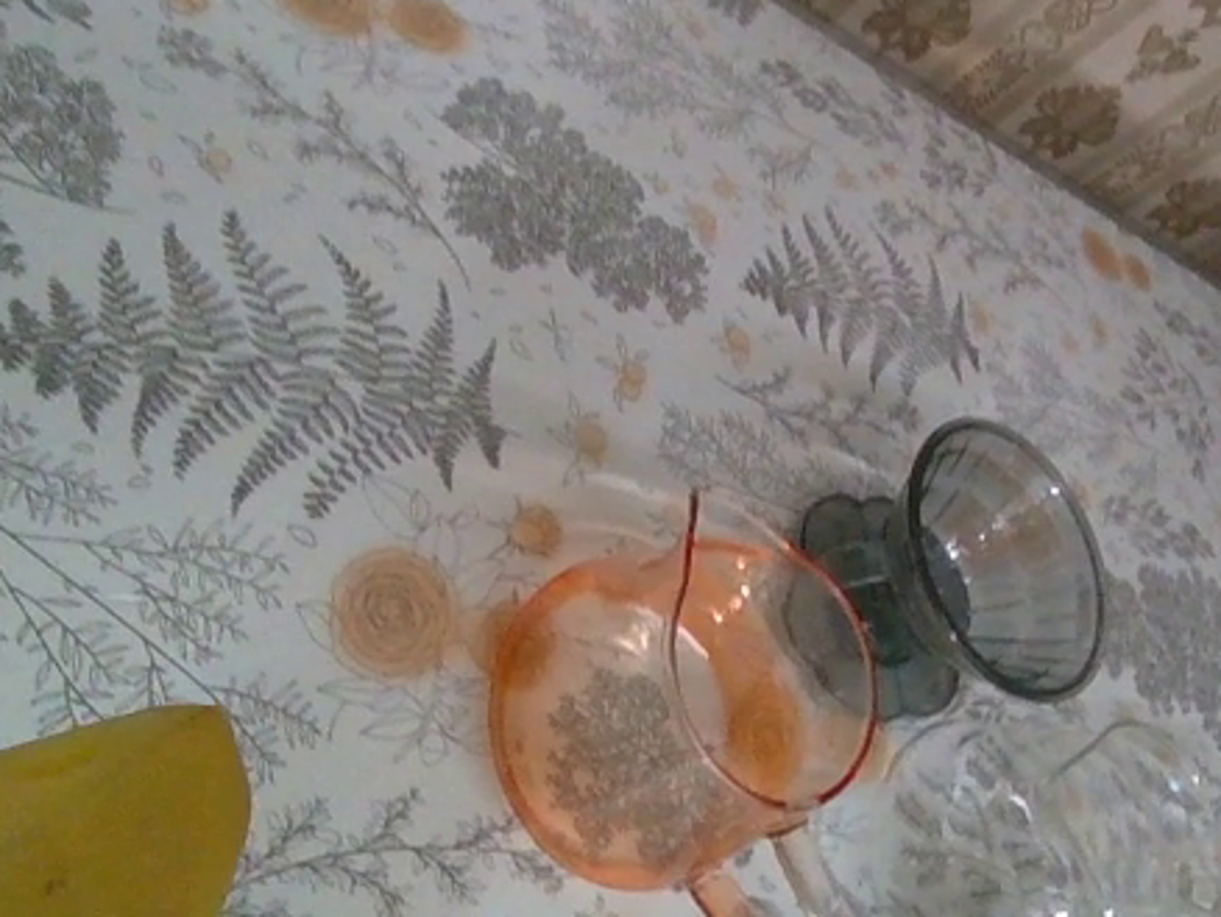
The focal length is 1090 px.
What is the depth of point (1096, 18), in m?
0.659
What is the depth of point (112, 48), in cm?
35.0
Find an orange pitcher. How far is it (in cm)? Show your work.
Pixel: (642, 695)
Endpoints: (613, 884), (795, 549)
Span in the image = sqrt((795 - 613)**2 + (884 - 549)**2) = 381 px
Actual span ~ 11.7 cm
Distance from the camera = focal length * actual span / span in the image = 1090 * 11.7 / 381 = 33.5 cm
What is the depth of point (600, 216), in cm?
45.3
